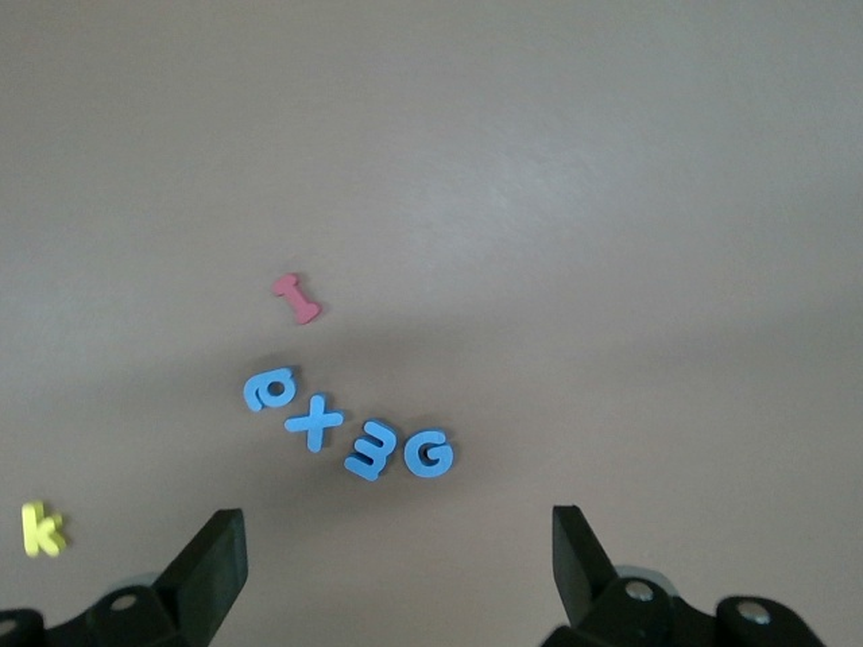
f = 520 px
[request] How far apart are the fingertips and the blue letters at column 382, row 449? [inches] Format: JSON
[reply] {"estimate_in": 7}
